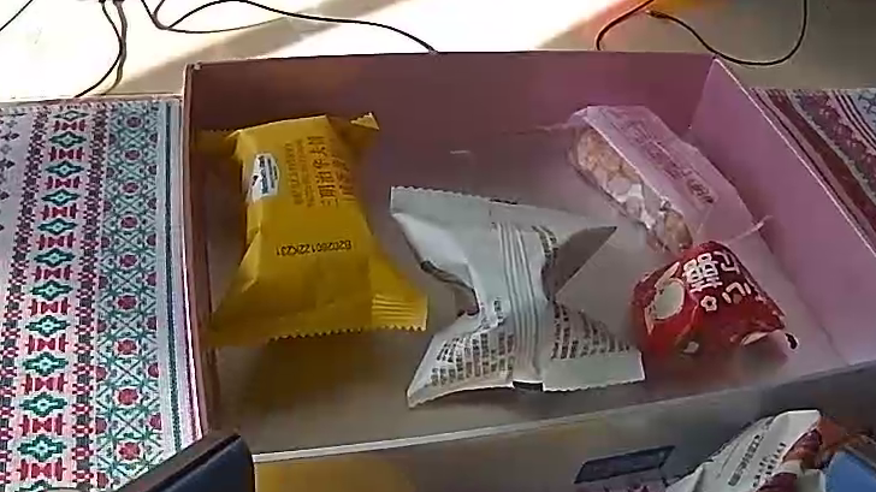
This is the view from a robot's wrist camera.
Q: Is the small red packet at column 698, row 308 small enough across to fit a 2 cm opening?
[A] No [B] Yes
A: [A]
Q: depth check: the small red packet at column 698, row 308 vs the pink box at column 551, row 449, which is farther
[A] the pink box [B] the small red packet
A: [B]
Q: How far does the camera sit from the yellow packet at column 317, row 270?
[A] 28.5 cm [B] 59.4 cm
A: [A]
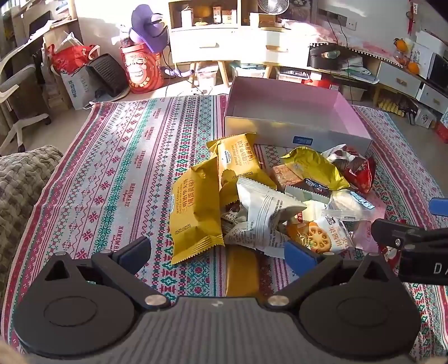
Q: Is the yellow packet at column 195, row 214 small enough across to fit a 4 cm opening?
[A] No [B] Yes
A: [A]
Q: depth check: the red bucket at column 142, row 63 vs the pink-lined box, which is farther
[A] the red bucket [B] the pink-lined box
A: [A]
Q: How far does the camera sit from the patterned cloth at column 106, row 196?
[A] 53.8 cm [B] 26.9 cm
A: [B]
